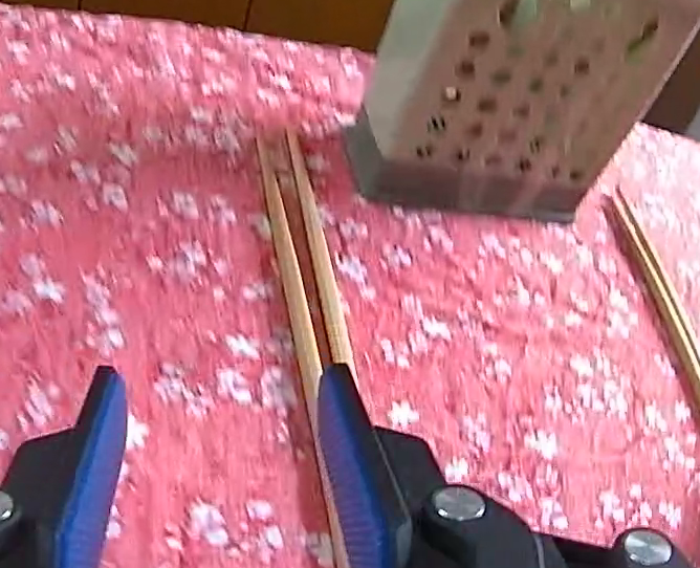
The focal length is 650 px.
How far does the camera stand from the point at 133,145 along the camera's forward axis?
0.27 m

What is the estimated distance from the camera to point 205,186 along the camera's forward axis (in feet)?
0.87

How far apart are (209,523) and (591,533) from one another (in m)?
0.14

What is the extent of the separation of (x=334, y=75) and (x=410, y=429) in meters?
0.23

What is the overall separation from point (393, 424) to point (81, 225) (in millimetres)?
137

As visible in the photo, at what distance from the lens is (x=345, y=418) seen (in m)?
0.10

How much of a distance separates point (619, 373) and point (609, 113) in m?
0.12

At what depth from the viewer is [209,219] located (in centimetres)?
25.4

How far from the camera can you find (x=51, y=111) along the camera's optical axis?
0.27 m

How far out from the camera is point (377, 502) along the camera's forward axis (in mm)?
84

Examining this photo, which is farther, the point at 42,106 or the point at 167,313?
the point at 42,106

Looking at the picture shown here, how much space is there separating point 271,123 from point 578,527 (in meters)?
0.23

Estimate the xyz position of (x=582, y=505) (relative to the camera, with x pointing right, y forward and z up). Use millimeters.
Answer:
(88, 218, -81)

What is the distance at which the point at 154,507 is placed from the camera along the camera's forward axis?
17.0 centimetres

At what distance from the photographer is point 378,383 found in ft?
0.75

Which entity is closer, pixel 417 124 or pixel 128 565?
pixel 128 565

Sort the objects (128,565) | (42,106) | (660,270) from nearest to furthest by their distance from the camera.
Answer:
(128,565) < (42,106) < (660,270)

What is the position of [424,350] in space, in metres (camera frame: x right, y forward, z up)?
(0.029, 0.245, -0.025)

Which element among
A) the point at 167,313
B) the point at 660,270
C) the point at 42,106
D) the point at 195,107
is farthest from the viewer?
the point at 660,270

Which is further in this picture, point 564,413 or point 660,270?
point 660,270

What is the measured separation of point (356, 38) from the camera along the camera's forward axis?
1.48m

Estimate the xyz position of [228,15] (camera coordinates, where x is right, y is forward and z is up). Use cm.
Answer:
(-26.0, 135.1, 60.8)

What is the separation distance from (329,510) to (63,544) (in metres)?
0.12
